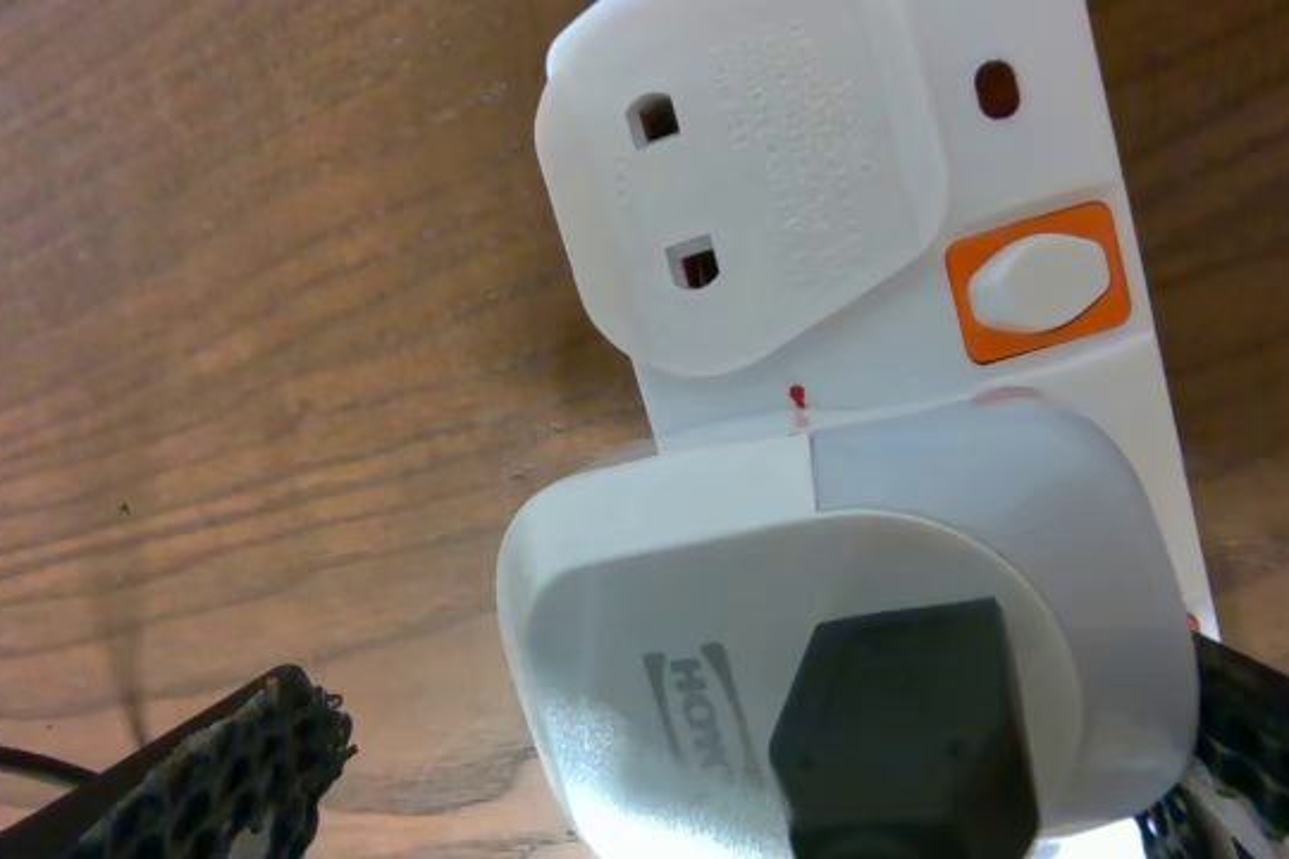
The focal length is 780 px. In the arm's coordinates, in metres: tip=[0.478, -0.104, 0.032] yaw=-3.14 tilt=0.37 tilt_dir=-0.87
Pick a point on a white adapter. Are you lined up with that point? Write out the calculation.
White adapter: pixel (829, 163)
Where the gripper would land: (681, 709)
Gap right in the picture ≈ 0.015 m
Gap up in the picture ≈ 0.066 m
Picture right, in the arm's axes = (cos(yaw), sin(yaw)) = (cos(-3.14), sin(-3.14)) = (-1.000, -0.002)
Picture up, in the arm's axes = (-sin(yaw), cos(yaw)) = (0.002, -1.000)
Move = gap right * picture right + gap up * picture up = 0.015 * (-1.000, -0.002) + 0.066 * (0.002, -1.000) = (-0.015, -0.066) m
Target = tip + move = (0.478, -0.104) + (-0.015, -0.066) = (0.463, -0.170) m
Distance to move = sqrt((-0.015)^2 + (-0.066)^2) = 0.068 m
Lined up (within 0.02 m)? 0.068 >= 0.02, so no
